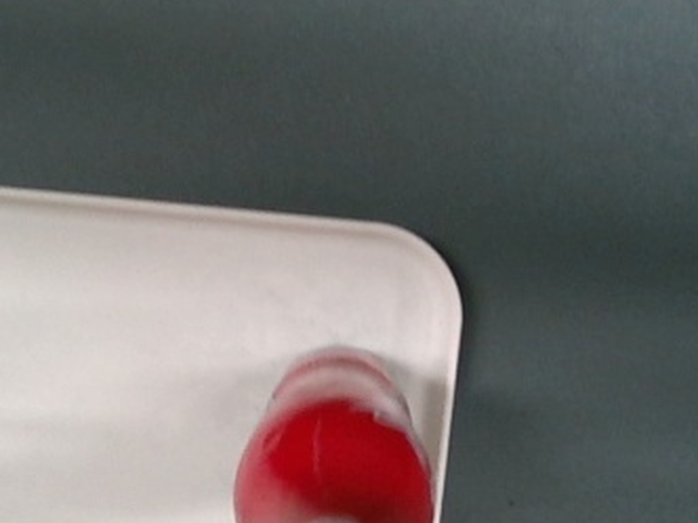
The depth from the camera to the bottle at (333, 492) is 179 mm.
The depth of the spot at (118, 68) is 314 mm.
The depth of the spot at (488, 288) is 320 mm.
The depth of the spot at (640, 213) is 321 mm.
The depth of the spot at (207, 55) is 315 mm.
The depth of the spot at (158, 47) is 314 mm.
